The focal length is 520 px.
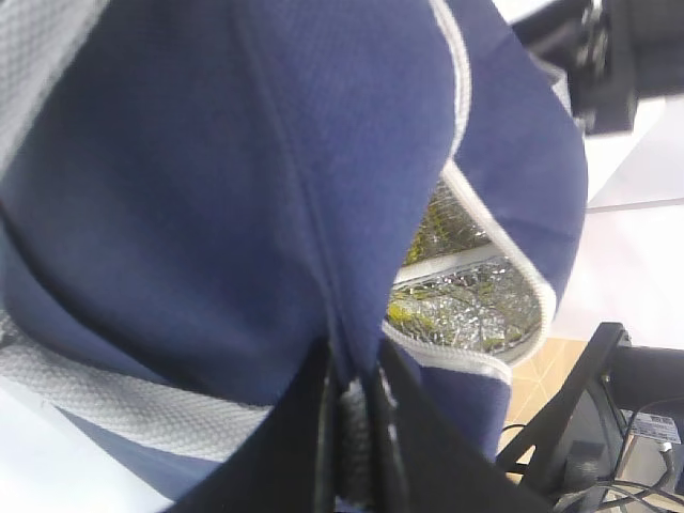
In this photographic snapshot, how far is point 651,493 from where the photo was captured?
0.589m

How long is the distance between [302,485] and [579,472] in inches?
23.68

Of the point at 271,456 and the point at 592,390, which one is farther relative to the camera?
the point at 592,390

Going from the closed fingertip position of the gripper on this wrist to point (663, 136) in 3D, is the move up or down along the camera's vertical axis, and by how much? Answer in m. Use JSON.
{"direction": "up", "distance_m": 0.182}

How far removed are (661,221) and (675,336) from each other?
0.830ft

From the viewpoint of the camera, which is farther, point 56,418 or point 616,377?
point 616,377

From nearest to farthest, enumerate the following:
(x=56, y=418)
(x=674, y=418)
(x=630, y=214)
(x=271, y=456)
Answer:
1. (x=271, y=456)
2. (x=56, y=418)
3. (x=674, y=418)
4. (x=630, y=214)

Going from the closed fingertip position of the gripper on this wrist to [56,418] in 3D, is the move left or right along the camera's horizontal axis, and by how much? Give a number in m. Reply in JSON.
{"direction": "left", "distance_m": 0.136}

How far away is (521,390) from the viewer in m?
1.542

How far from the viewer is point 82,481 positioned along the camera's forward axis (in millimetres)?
256

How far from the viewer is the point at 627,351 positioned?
56.7 centimetres

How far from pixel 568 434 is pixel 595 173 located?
282mm

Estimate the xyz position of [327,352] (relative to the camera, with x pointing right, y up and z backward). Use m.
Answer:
(-0.003, -0.023, -0.107)

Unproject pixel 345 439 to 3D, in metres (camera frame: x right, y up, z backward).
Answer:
(0.001, -0.036, -0.095)

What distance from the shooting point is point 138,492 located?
0.890ft

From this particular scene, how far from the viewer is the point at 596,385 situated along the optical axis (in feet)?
1.830

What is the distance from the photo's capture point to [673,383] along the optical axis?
0.515 metres

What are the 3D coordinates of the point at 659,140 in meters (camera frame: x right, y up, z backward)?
(0.470, 0.145, -0.784)

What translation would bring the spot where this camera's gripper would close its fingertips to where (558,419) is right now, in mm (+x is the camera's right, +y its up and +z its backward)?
(224, -157, -433)

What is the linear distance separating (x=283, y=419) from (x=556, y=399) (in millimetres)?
554

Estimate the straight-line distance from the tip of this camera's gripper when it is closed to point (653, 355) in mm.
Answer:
539

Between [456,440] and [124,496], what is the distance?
0.249 meters

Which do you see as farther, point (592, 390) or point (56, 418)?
point (592, 390)

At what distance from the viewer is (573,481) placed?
56.3cm

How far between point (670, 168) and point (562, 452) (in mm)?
493

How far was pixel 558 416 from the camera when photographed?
55.5cm

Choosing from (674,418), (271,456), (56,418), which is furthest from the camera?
(674,418)
